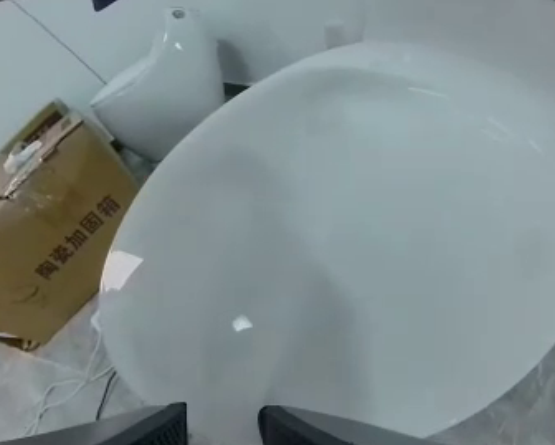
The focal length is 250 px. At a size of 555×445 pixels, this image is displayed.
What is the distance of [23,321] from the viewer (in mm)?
521

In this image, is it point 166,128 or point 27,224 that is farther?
point 166,128

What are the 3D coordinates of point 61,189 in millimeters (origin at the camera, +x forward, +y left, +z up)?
(537, 572, 124)

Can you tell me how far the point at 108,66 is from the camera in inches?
48.98

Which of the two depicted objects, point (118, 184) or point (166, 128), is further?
point (166, 128)

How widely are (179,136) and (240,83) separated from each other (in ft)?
1.70

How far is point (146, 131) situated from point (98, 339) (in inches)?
36.67

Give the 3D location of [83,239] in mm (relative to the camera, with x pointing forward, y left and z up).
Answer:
(619, 582, -23)

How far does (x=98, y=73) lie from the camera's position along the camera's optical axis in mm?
1225

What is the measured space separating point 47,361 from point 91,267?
394 millimetres

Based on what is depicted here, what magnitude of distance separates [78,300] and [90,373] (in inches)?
10.89

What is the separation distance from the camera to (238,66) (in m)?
1.30

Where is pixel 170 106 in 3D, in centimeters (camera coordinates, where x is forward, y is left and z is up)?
(103.8, 44.7, 53.4)

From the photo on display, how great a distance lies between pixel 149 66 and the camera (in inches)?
36.02

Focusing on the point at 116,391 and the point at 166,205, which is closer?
the point at 166,205

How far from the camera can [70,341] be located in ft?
1.91

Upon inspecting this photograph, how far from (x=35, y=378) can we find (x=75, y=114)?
983 mm

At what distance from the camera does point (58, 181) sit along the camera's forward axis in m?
0.53

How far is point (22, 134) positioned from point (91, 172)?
65.8cm

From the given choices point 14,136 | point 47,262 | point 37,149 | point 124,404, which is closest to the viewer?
point 124,404

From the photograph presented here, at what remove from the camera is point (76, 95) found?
46.97 inches

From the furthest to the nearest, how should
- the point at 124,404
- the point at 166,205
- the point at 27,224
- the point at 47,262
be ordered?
1. the point at 47,262
2. the point at 27,224
3. the point at 124,404
4. the point at 166,205

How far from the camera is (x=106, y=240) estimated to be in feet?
2.22
